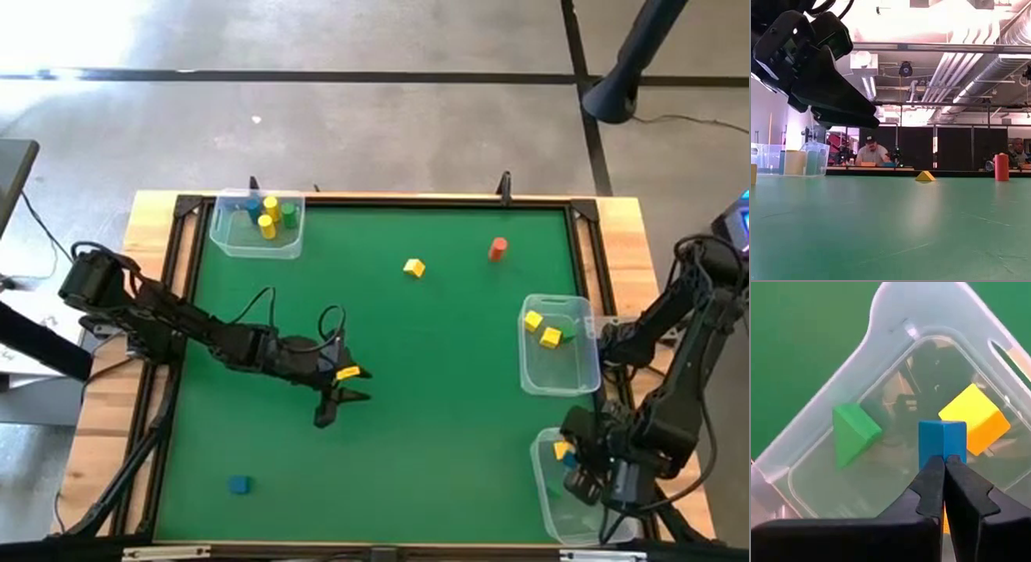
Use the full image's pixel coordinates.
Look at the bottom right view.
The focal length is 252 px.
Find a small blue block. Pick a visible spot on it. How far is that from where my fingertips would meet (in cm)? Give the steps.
Where the fingertips would meet: at (945, 465), depth ≈ 10.9 cm
Small blue block: at (941, 437), depth ≈ 10.6 cm
Ahead = object depth - fingertip depth = 10.6 - 10.9 = -0.3 cm
Right of the fingertips ≈ -0.2 cm
Down from the fingertips ≈ -1.2 cm
Distance = sqrt(ahead^2 + right^2 + down^2) = sqrt((-0.3)^2 + (-0.2)^2 + (-1.2)^2) = 1.3 cm
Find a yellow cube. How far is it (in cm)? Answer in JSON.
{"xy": [974, 421], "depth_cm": 16.0}
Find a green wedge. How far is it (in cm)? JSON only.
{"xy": [854, 430], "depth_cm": 15.7}
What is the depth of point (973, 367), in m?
0.169
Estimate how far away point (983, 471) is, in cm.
18.6
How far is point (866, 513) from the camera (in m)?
0.209
